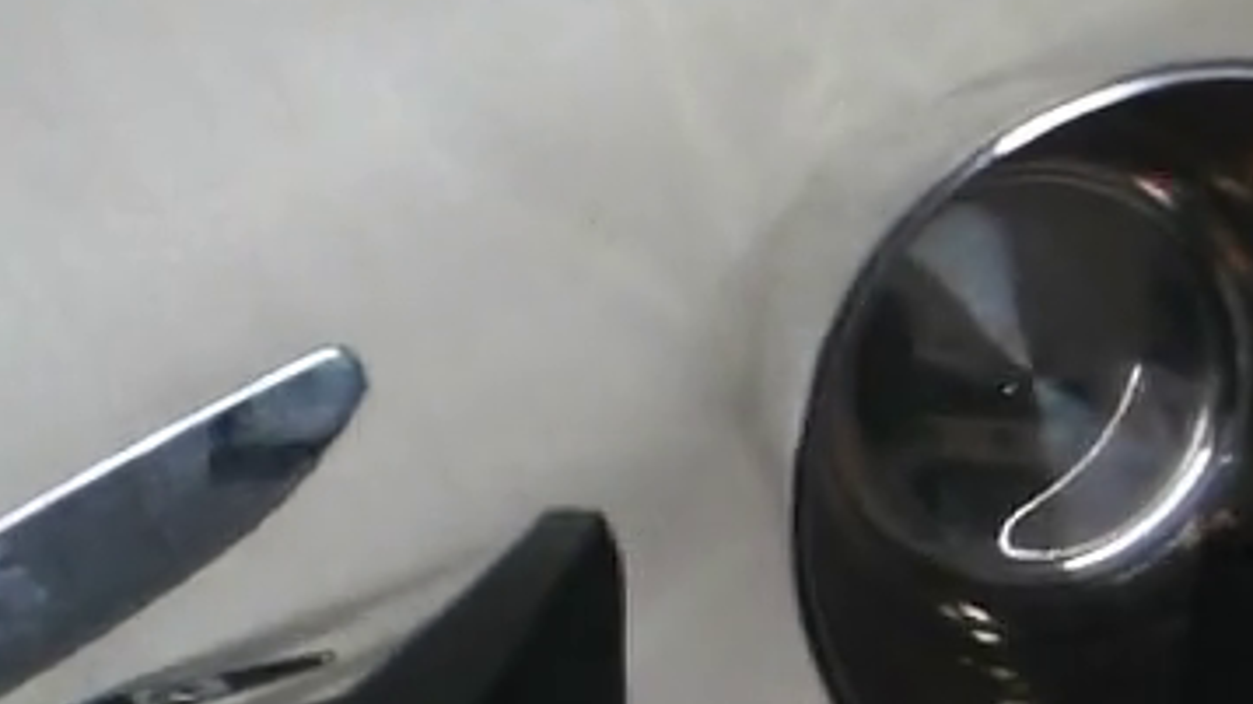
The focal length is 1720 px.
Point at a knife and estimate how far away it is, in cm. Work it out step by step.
Position in the image: (61, 562)
Edges: (11, 516), (83, 645)
Apparent size = √((83 - 11)² + (645 - 516)²) = 148 px
Real size ≈ 1.7 cm
Distance from the camera = focal length × real size / apparent size = 1720 × 1.7 / 148 = 19.8 cm
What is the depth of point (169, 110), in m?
0.203
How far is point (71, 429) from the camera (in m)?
0.204
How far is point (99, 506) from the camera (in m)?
0.204
